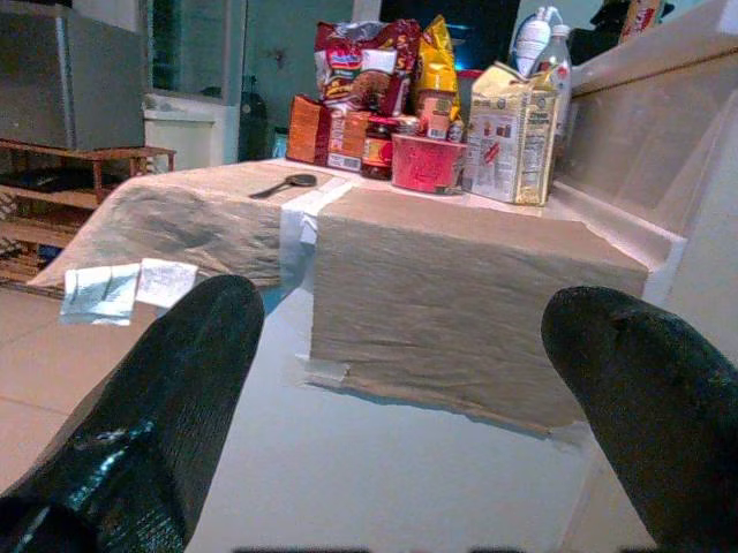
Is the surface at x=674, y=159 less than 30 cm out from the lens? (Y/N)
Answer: N.
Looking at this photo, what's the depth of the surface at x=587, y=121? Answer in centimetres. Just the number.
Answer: 82.0
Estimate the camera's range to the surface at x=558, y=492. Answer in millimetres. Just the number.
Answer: 550
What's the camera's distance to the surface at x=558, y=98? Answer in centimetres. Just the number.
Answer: 72.8
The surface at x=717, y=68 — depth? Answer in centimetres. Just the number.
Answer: 42.8
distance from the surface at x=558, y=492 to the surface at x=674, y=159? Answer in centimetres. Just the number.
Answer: 39.4
